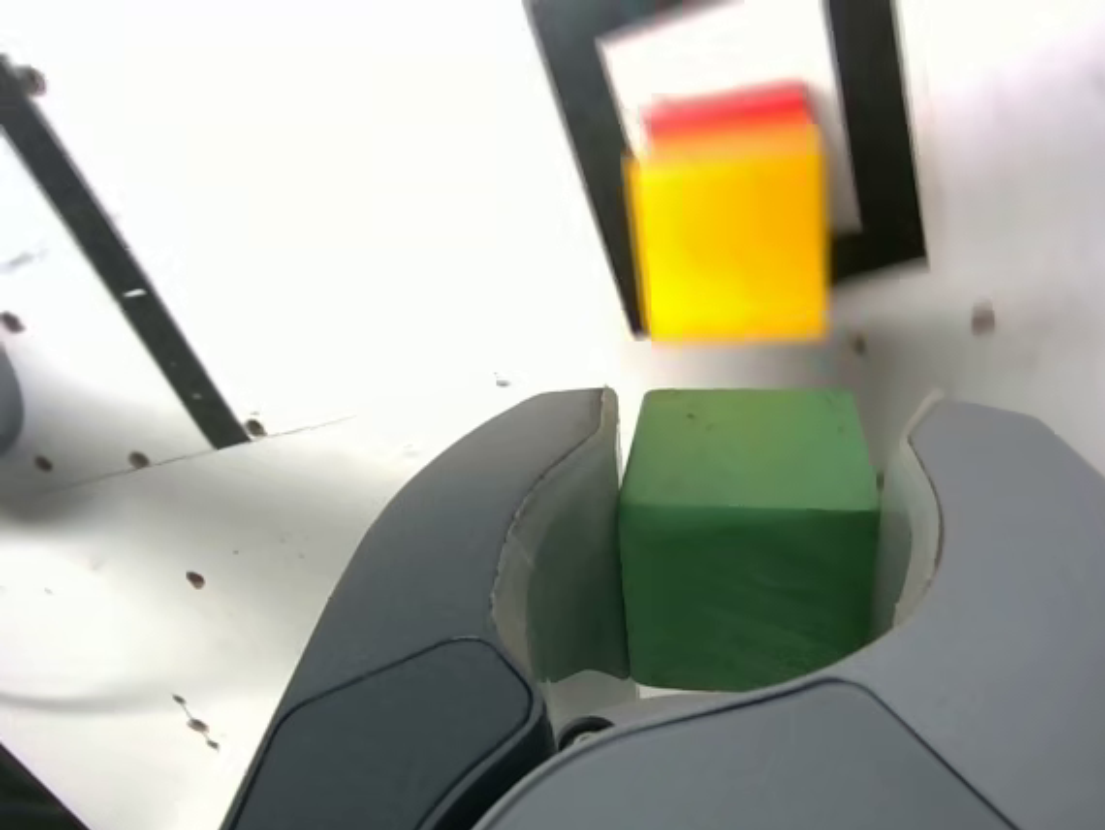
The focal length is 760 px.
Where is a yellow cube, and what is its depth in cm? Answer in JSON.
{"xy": [726, 214], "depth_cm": 15.9}
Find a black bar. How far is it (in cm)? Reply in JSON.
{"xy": [152, 320], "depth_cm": 29.0}
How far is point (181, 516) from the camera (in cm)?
34.3
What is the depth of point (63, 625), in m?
0.400
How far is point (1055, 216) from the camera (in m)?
0.222
